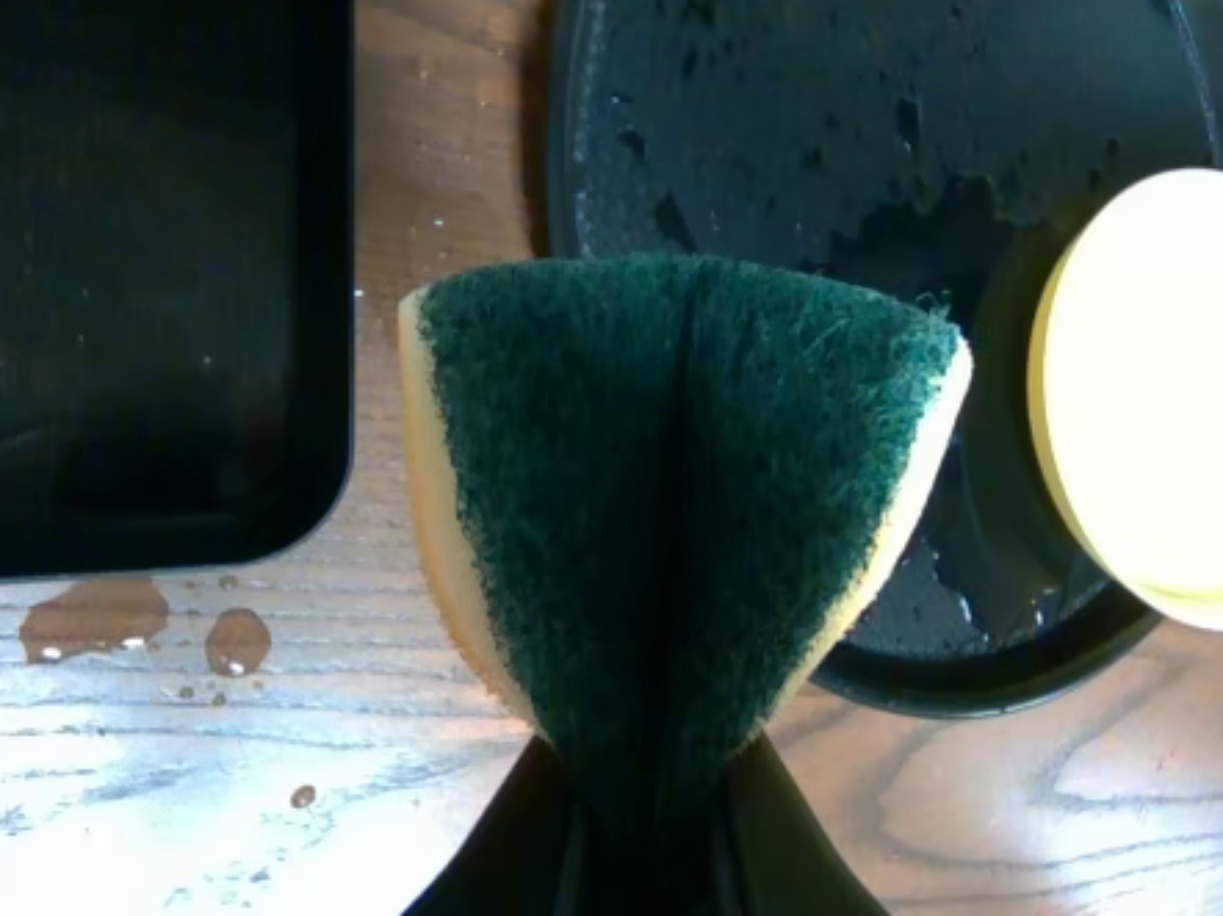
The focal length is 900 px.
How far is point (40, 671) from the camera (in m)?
0.203
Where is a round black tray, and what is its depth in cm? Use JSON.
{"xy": [859, 59], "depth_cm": 30.9}
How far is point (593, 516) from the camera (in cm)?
7.7
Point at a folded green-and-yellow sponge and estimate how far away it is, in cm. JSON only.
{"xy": [679, 505], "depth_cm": 7.8}
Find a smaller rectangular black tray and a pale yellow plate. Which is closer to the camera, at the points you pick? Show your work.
Smaller rectangular black tray: at (31, 228), depth ≈ 19.9 cm
Pale yellow plate: at (1191, 391), depth ≈ 37.7 cm
Comparison: 19.9 < 37.7
Closer: smaller rectangular black tray
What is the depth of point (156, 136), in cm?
21.0
